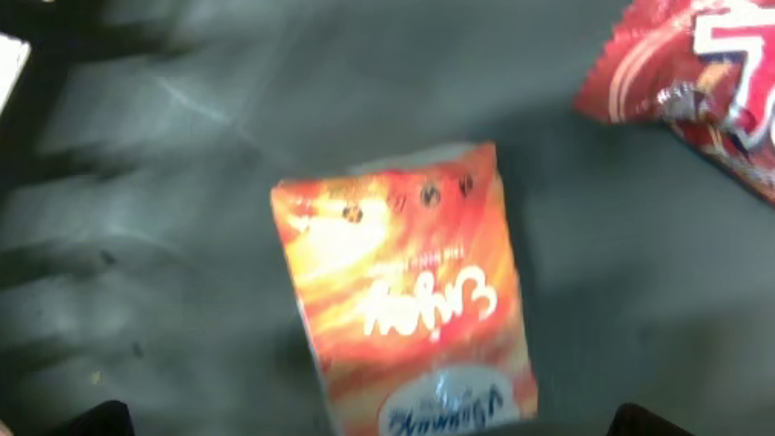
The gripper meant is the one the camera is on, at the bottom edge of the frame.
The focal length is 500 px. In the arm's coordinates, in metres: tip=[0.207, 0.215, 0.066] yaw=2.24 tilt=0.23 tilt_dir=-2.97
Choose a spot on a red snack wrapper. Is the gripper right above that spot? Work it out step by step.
Red snack wrapper: pixel (725, 63)
Spot straight below the gripper: (351, 378)
Gap right in the picture ≈ 0.086 m
Gap up in the picture ≈ 0.072 m
Picture right, in the arm's axes = (cos(yaw), sin(yaw)) = (cos(2.24), sin(2.24)) = (-0.620, 0.784)
Picture up, in the arm's axes = (-sin(yaw), cos(yaw)) = (-0.784, -0.620)
Move = gap right × picture right + gap up × picture up = 0.086 × (-0.620, 0.784) + 0.072 × (-0.784, -0.620) = (-0.110, 0.023) m
Goal = tip + move = (0.207, 0.215) + (-0.110, 0.023) = (0.097, 0.238) m
Distance to move = √((-0.110)² + 0.023²) = 0.112 m
Lined up (within 0.02 m)? 0.112 ≥ 0.02, so no
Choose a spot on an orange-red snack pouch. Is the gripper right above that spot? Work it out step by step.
Orange-red snack pouch: pixel (395, 234)
Spot straight below the gripper: (351, 378)
Gap right in the picture ≈ 0.009 m
Gap up in the picture ≈ 0.035 m
Picture right, in the arm's axes = (cos(yaw), sin(yaw)) = (cos(2.24), sin(2.24)) = (-0.620, 0.784)
Picture up, in the arm's axes = (-sin(yaw), cos(yaw)) = (-0.784, -0.620)
Move = gap right × picture right + gap up × picture up = 0.009 × (-0.620, 0.784) + 0.035 × (-0.784, -0.620) = (-0.033, -0.015) m
Goal = tip + move = (0.207, 0.215) + (-0.033, -0.015) = (0.174, 0.200) m
Distance to move = √((-0.033)² + (-0.015)²) = 0.036 m
Lined up (within 0.02 m)? 0.036 ≥ 0.02, so no
